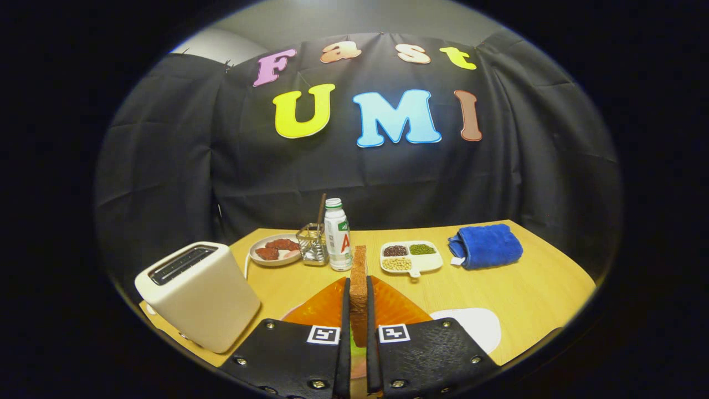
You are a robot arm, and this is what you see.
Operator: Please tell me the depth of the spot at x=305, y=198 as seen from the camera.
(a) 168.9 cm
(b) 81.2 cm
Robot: b
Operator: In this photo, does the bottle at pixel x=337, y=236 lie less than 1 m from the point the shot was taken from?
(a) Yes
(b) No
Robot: a
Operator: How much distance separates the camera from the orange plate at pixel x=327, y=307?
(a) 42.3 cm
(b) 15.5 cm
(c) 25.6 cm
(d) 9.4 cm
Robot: d
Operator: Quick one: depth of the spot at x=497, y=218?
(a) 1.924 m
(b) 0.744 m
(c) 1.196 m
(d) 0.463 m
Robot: b
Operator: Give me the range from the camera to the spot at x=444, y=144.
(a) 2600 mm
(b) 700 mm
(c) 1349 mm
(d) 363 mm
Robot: b
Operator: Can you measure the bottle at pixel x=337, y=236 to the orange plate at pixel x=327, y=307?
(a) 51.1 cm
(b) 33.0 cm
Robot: b
